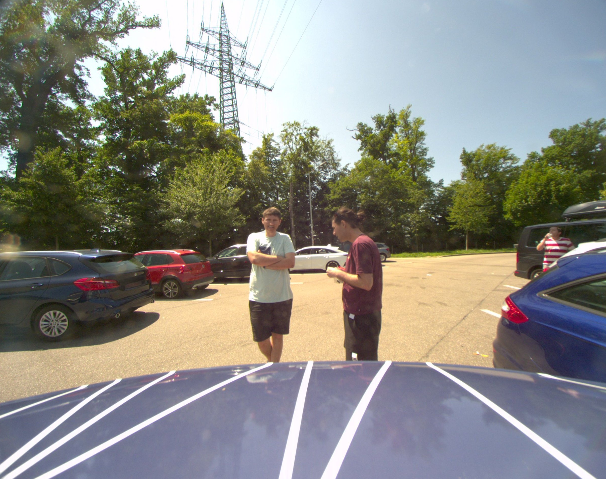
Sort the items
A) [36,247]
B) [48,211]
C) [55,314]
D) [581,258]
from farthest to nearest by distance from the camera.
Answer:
1. [36,247]
2. [48,211]
3. [55,314]
4. [581,258]

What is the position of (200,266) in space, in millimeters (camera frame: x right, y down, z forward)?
(-3313, 869, 7587)

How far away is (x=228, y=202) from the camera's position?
18160mm

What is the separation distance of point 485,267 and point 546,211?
18.7m

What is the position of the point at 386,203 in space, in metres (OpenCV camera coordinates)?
(9.62, -4.13, 26.11)

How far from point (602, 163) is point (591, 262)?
67.8m

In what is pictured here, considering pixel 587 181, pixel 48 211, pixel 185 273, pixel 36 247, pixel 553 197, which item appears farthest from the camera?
pixel 587 181

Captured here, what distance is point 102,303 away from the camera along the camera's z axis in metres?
4.22

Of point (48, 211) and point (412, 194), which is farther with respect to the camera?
point (412, 194)

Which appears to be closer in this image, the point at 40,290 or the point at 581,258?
the point at 581,258

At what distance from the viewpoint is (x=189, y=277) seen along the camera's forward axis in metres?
7.18

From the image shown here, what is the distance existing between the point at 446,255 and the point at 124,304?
2389 centimetres

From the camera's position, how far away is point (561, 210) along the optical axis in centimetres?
2211

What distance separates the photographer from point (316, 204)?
2788 centimetres

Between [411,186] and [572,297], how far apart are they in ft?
107

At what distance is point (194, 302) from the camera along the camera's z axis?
7.14 m

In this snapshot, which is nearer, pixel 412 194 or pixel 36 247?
pixel 36 247

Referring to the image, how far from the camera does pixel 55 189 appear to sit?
1229cm

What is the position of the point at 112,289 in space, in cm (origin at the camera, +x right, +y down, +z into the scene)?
(-356, 95, 445)

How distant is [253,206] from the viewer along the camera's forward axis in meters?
23.7

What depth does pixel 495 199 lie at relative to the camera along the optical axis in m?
39.6

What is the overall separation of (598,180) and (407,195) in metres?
48.7

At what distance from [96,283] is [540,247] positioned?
381 inches
